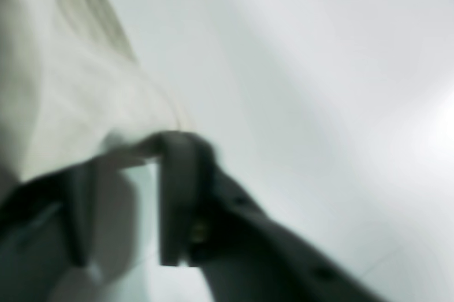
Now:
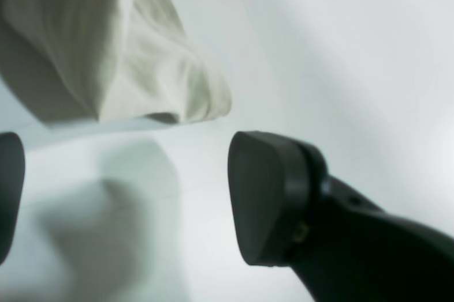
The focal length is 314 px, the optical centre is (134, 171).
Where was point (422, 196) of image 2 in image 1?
[407, 229]
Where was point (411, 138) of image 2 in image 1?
[391, 162]
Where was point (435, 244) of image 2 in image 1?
on the gripper
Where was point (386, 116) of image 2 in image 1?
[364, 139]
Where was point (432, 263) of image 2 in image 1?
on the gripper
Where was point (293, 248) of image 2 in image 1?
on the gripper
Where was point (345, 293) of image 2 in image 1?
on the gripper
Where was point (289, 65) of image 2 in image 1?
[261, 88]
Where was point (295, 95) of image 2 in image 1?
[269, 123]
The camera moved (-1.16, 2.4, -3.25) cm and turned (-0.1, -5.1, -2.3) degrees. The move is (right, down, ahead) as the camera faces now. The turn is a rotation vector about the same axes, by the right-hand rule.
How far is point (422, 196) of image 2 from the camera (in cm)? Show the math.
In image 1: (407, 229)
Lens distortion: small
With the camera's turn undone = (407, 229) rotated by (0.1, 5.1, 2.3) degrees = (457, 246)
Shift in y = 246 - 196 = 50 px
Pixels from centre = 246 - 171 = 75 px
Depth = (focal length * move down - pixels from centre * move ahead) / shift = (314 * 2.4 - 75 * (-3.25)) / 50 = (753.6 - (-243.75)) / 50 = 997.35 / 50 = 19.9 cm
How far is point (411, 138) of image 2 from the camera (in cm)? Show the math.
In image 1: (391, 162)
Lens distortion: small
With the camera's turn undone = (391, 162) rotated by (0.1, 5.1, 2.3) degrees = (442, 172)
Shift in y = 172 - 138 = 34 px
Pixels from centre = 172 - 171 = 1 px
Depth = (focal length * move down - pixels from centre * move ahead) / shift = (314 * 2.4 - 1 * (-3.25)) / 34 = (753.6 - (-3.25)) / 34 = 756.85 / 34 = 22.3 cm
